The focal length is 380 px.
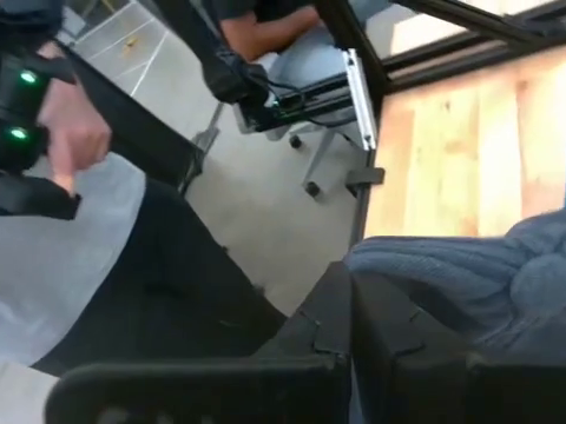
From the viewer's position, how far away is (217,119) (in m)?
2.860

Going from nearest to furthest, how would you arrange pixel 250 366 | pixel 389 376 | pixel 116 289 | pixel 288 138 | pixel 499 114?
pixel 250 366, pixel 389 376, pixel 499 114, pixel 116 289, pixel 288 138

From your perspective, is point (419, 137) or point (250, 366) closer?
point (250, 366)

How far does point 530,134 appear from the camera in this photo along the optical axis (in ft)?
1.473

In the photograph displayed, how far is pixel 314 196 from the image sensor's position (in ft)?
6.096

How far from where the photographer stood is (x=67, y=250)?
559 mm

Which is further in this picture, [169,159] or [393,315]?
[169,159]

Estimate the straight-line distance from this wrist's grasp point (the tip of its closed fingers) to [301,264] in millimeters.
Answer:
1604

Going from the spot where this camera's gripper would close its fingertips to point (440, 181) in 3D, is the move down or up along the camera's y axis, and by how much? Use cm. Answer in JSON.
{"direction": "up", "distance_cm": 6.0}

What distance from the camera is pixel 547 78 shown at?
473mm

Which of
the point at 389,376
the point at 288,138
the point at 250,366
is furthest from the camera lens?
the point at 288,138

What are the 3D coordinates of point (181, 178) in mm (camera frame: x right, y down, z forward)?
(-653, -216, 2530)

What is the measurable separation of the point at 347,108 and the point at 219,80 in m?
0.234

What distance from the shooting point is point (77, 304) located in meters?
0.583

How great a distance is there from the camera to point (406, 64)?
0.626 meters

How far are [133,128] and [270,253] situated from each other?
3.766ft

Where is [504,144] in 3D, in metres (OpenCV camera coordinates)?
(0.282, -0.086, 0.465)

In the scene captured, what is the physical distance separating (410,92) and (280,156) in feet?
5.221

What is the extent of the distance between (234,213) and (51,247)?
1624mm

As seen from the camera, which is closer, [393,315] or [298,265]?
[393,315]

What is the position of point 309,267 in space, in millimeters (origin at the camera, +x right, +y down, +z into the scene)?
(118, 244, 1657)

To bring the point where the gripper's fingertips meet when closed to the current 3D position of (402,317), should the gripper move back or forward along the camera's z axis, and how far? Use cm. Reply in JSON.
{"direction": "back", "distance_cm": 3.8}

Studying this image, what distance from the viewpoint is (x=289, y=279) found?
5.531ft

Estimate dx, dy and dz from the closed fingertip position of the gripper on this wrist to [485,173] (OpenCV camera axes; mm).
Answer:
(235, -68, 353)

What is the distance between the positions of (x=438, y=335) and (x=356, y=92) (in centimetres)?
56.7

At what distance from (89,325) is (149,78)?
4.172 meters

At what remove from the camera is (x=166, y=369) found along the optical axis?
0.117 feet
